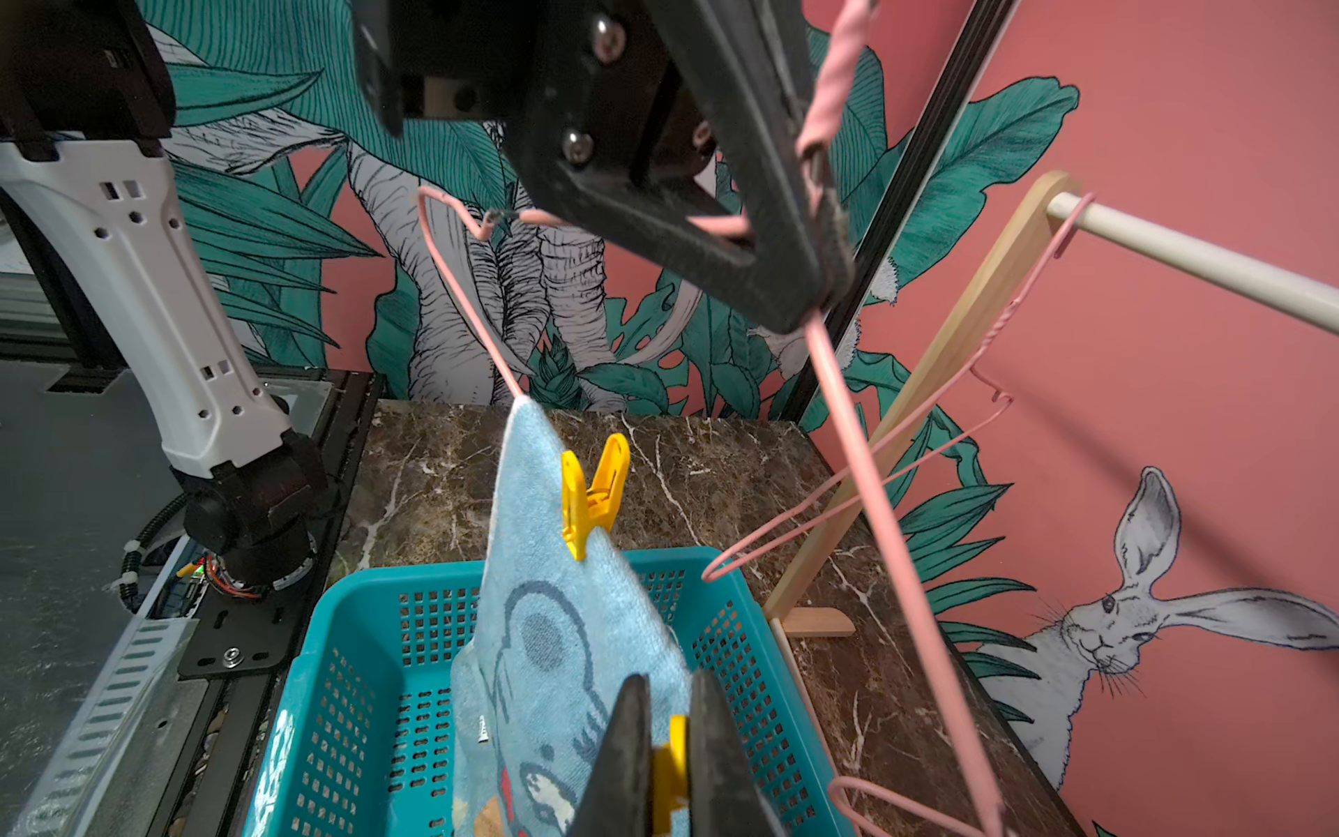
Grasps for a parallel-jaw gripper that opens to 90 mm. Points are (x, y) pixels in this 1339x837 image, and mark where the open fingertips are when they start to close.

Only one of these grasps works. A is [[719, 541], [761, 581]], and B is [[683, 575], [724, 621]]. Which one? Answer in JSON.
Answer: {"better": "A", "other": "misses"}

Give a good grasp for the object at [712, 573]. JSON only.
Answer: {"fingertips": [[720, 539], [762, 581]]}

